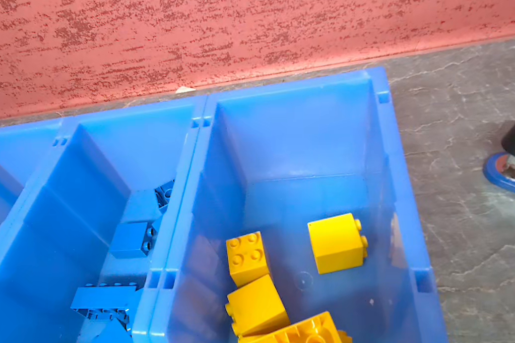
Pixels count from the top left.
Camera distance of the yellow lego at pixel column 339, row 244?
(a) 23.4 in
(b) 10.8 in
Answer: (b)
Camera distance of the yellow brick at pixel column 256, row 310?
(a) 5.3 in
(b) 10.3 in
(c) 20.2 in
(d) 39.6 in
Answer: (b)
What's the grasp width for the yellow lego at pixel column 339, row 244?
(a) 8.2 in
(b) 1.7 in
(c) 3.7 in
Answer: (b)
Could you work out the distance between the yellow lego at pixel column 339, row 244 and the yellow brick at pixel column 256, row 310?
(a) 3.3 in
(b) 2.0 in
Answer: (a)
